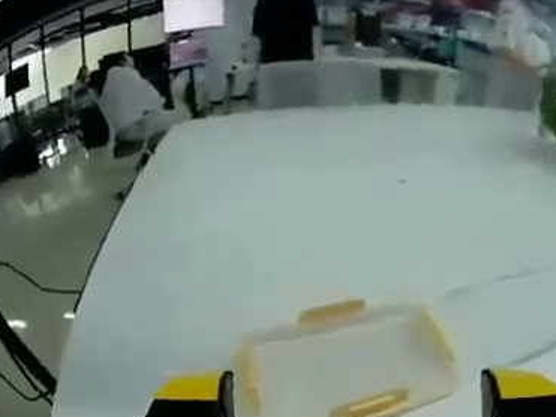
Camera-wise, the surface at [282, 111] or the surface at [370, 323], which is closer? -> the surface at [370, 323]
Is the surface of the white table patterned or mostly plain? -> It is mostly plain, with only a few faint marks.
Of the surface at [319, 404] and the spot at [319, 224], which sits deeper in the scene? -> the spot at [319, 224]
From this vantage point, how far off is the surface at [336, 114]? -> roughly 37.3in
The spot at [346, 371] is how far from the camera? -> roughly 9.4in
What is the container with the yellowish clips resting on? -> It is resting on the white table.
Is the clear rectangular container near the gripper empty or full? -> It looks empty.
